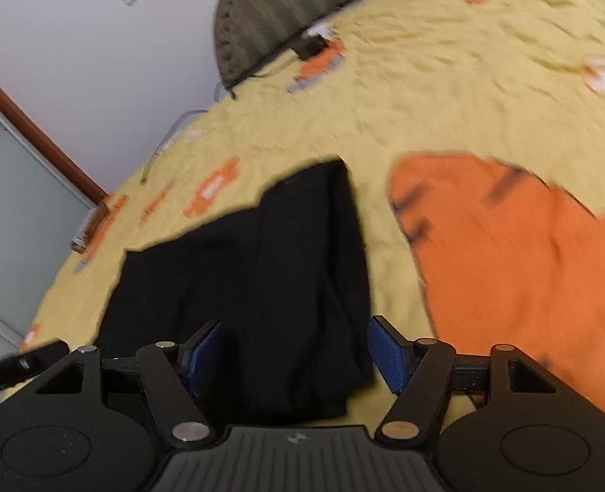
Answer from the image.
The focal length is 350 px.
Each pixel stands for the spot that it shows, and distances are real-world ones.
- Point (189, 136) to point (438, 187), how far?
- 692 millimetres or so.
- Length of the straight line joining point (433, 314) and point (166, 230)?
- About 366 millimetres, straight-line.
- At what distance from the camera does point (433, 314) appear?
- Point (433, 314) sits about 137 millimetres away.
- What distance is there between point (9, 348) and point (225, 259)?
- My estimate is 1019 millimetres.
